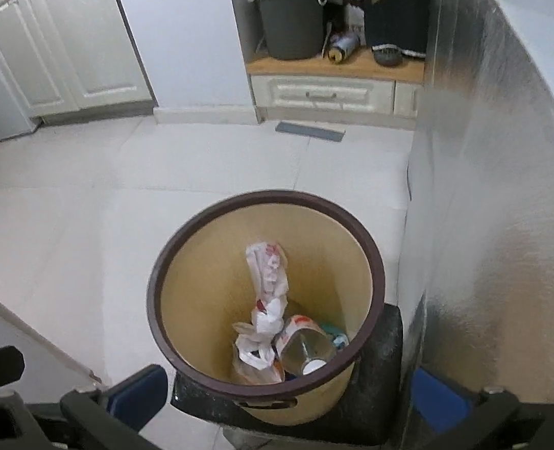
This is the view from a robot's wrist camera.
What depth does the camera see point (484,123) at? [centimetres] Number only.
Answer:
26.9
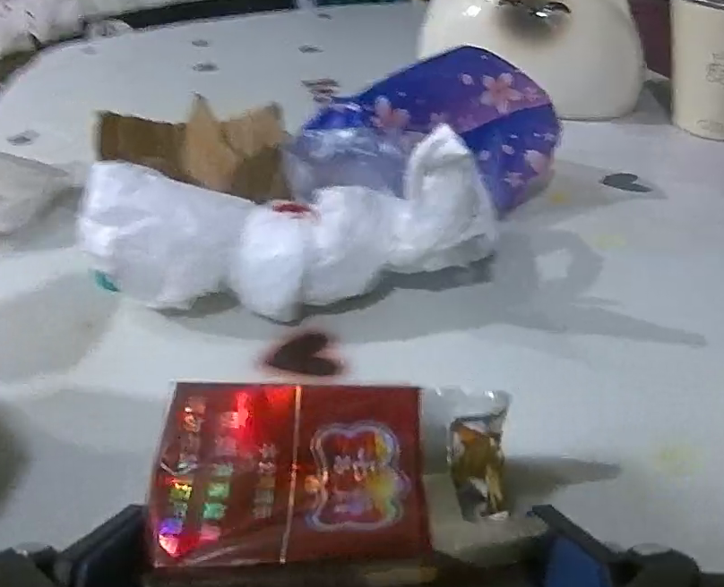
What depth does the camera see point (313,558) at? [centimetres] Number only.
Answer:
11.5
